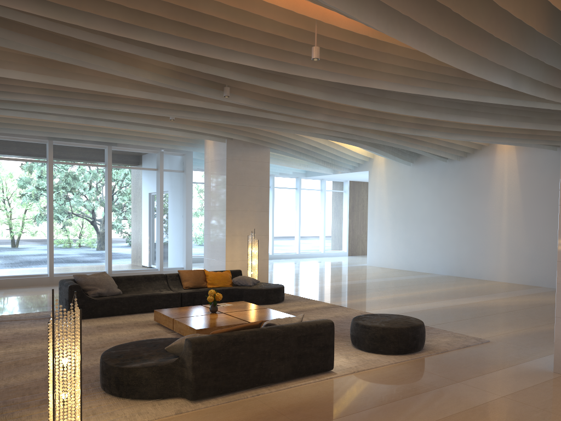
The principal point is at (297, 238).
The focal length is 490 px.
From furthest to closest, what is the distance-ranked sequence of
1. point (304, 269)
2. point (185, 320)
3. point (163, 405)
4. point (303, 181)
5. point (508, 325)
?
point (303, 181) > point (304, 269) > point (508, 325) > point (185, 320) > point (163, 405)

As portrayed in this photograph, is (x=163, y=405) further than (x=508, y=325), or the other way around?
(x=508, y=325)

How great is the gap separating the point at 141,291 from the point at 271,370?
483cm

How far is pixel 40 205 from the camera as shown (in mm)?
11869

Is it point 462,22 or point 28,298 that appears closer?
point 462,22

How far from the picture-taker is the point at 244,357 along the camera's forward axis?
463cm

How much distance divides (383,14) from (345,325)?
15.1 feet

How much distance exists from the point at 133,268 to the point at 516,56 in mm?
10609

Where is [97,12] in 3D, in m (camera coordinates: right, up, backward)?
(-1.89, 2.13, -4.58)

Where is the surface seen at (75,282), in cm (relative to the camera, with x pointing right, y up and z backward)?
(-382, -76, -836)

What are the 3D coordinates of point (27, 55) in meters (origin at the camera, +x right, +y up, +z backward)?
(-3.54, 2.40, -6.37)

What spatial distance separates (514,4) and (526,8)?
0.92ft

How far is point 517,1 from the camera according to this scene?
491 centimetres

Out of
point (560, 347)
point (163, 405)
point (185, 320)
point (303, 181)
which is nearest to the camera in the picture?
point (163, 405)

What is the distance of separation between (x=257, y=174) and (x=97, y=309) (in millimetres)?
5658

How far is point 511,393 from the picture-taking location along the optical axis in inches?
188

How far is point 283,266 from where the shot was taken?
56.4ft

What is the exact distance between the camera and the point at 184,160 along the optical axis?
1389 centimetres

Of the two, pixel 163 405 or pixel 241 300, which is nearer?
pixel 163 405

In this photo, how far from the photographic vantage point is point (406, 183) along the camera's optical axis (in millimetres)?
16440

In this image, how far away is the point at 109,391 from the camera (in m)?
4.51

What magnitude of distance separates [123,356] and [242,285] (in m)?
5.13

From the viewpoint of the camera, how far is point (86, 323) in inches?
297
